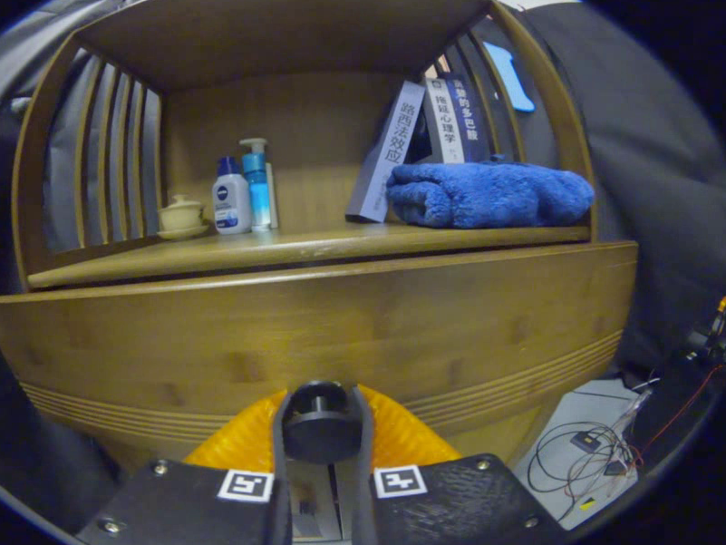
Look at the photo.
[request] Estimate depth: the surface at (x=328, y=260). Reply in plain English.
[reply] I'd say 177 millimetres.
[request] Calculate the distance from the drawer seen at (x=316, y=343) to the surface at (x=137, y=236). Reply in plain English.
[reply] Estimated: 388 millimetres.
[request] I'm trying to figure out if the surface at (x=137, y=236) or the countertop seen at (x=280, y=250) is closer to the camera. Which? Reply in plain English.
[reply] The countertop seen at (x=280, y=250), by the look of it.
